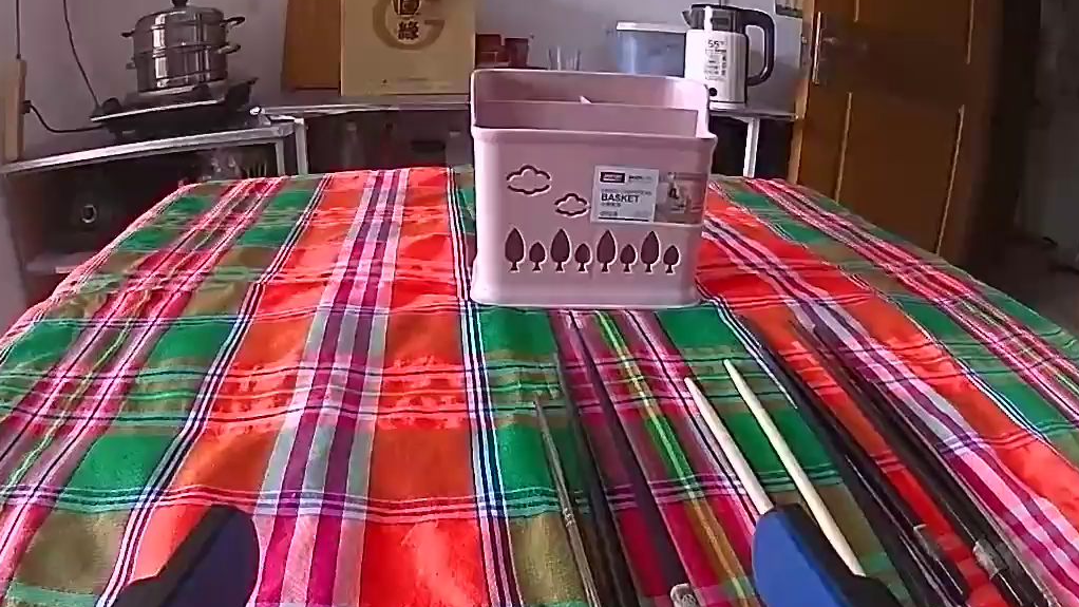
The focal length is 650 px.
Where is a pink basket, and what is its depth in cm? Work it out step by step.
Pixel: (588, 168)
Endpoints: (476, 188), (706, 188)
Size in the image = 706 - 476 = 230 px
Actual size ≈ 14.0 cm
Depth = focal length * actual size / size in the image = 650 * 14.0 / 230 = 39.6 cm
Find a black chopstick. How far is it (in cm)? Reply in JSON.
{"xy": [676, 577], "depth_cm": 20.6}
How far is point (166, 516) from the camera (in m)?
0.220
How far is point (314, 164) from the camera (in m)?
1.570
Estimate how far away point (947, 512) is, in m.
0.223
